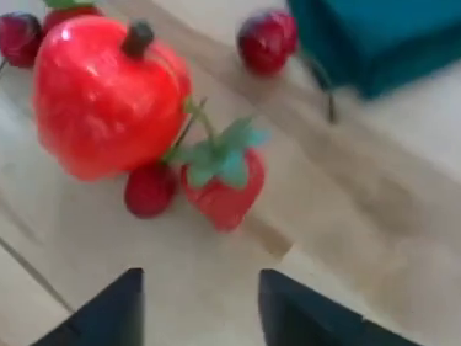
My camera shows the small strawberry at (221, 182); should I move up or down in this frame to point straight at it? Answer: Up.
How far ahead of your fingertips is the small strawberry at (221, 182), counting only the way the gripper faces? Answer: ~4.1 centimeters.
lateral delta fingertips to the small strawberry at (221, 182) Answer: Right 0.6 centimeters.
